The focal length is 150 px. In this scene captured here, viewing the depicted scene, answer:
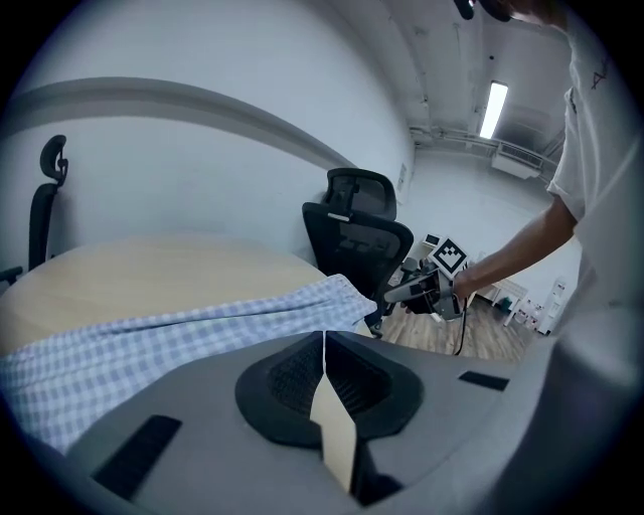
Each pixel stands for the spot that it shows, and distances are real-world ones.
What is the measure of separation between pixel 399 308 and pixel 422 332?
415 mm

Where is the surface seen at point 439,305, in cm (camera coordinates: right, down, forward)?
(23.6, 9.6, 25.5)

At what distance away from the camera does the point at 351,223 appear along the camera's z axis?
0.556 m

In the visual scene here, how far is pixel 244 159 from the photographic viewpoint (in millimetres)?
874

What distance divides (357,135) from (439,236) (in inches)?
104.08

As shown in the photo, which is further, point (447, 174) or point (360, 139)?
point (447, 174)

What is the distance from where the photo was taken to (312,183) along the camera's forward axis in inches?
54.88

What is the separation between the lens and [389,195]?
1.694ft

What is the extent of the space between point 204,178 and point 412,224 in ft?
12.680

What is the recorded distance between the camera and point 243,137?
79.9cm

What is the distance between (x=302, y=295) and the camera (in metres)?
0.306

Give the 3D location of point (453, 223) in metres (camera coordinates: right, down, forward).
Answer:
(2.870, -0.741, 2.676)

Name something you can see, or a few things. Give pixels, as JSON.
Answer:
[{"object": "pants", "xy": [151, 337]}]

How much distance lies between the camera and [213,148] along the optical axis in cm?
70.4

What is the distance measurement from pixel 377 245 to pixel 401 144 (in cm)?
300.5

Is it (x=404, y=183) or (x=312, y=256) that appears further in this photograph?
(x=404, y=183)

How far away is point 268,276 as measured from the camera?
1.239 feet

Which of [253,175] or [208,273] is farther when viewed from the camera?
[253,175]
